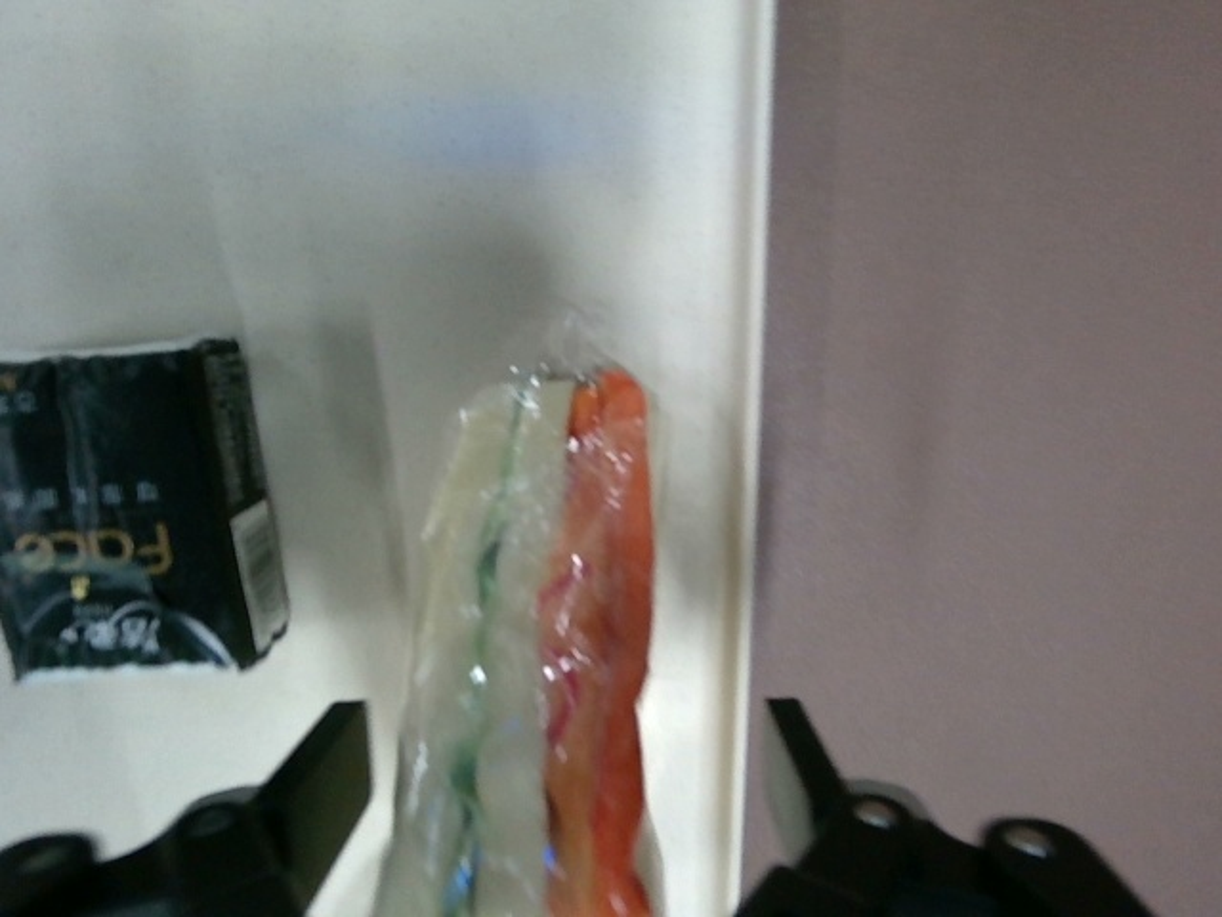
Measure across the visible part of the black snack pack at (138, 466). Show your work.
Real size ≈ 6.9 cm
Endpoints: (133, 351), (147, 666)
Apparent size = sqrt((147 - 133)^2 + (666 - 351)^2) = 315 px
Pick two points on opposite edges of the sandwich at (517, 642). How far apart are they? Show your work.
Real size ≈ 4.6 cm
Endpoints: (414, 642), (647, 643)
Apparent size = sqrt((647 - 414)^2 + (643 - 642)^2) = 233 px
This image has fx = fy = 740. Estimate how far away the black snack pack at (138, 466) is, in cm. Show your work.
Distance = focal length * real size / apparent size = 740 * 6.9 / 315 = 16.2 cm
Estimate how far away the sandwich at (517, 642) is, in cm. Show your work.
Distance = focal length * real size / apparent size = 740 * 4.6 / 233 = 14.6 cm
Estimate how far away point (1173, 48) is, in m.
0.172
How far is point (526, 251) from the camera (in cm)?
17.3
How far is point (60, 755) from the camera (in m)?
0.196
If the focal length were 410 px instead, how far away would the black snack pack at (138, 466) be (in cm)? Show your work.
Distance = focal length * real size / apparent size = 410 * 6.9 / 315 = 9.0 cm
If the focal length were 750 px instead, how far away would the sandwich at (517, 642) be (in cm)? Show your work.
Distance = focal length * real size / apparent size = 750 * 4.6 / 233 = 14.8 cm
